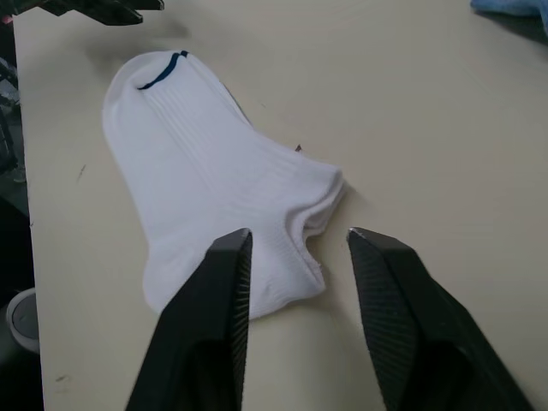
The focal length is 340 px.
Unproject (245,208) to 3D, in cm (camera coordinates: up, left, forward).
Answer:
(-0.2, 1.4, 16.5)

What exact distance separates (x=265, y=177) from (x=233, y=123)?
0.191 ft

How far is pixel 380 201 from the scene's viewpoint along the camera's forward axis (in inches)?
6.12

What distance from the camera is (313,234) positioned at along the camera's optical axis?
15.4cm

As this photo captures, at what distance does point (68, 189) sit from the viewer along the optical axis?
23.4cm

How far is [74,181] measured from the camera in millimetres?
236

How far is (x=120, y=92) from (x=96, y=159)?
0.066 metres

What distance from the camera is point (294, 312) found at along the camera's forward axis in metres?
0.138

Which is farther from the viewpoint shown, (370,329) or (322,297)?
(322,297)

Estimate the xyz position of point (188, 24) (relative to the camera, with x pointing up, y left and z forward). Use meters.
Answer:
(0.162, 0.077, 0.300)

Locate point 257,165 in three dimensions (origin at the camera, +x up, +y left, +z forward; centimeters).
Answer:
(2.0, 0.9, 17.6)

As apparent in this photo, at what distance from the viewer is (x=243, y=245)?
81 millimetres

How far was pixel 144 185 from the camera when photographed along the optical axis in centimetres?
20.9

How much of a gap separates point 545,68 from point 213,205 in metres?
0.184

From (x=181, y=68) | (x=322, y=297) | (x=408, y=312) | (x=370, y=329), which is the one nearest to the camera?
(x=408, y=312)

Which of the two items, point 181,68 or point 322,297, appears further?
point 181,68

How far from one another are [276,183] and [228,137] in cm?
5.7

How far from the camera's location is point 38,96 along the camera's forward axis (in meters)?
0.322

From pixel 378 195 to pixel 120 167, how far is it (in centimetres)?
17.0

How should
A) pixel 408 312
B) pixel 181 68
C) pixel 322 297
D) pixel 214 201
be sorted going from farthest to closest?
pixel 181 68 > pixel 214 201 > pixel 322 297 > pixel 408 312

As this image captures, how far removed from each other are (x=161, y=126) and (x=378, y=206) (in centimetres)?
15.8

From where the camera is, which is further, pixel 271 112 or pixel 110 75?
pixel 110 75

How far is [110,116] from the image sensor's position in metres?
0.261
